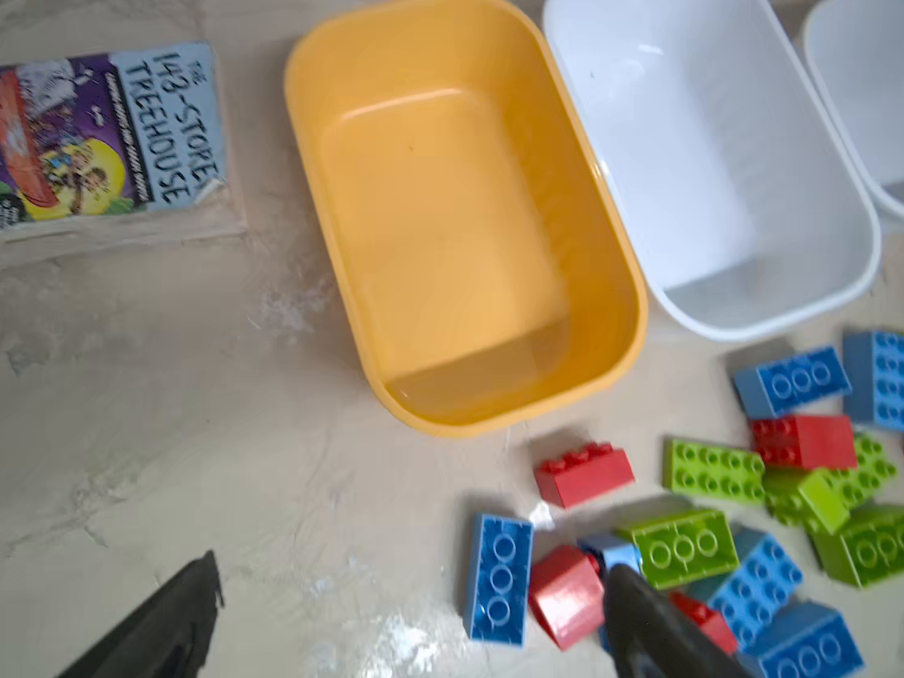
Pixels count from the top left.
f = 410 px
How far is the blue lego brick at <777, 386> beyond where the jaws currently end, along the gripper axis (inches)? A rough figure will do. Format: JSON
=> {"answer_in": 7}
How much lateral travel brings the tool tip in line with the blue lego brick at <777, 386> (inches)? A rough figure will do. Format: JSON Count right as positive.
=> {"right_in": 10}
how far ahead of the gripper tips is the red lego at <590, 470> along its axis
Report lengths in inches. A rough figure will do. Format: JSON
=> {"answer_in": 5}
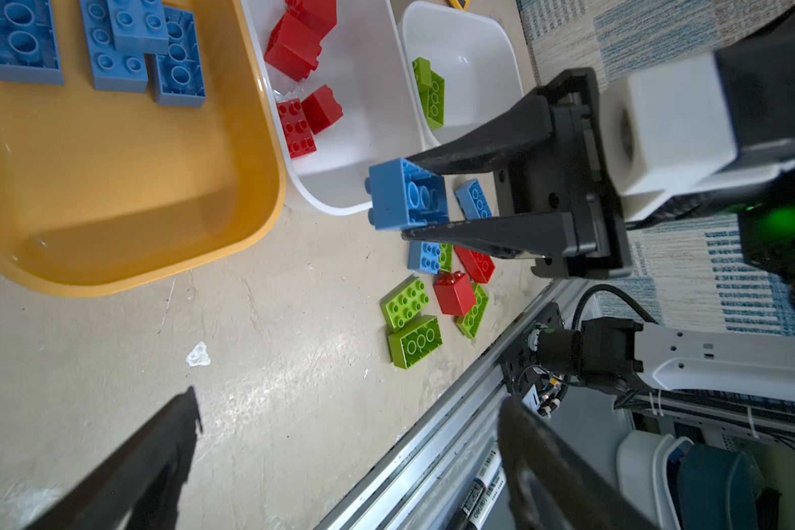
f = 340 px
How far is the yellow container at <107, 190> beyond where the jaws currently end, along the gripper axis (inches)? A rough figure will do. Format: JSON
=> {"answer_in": 6}
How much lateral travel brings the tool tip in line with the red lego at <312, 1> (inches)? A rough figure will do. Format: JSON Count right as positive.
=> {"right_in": -1}
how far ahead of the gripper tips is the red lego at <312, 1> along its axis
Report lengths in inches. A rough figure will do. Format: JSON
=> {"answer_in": 12}
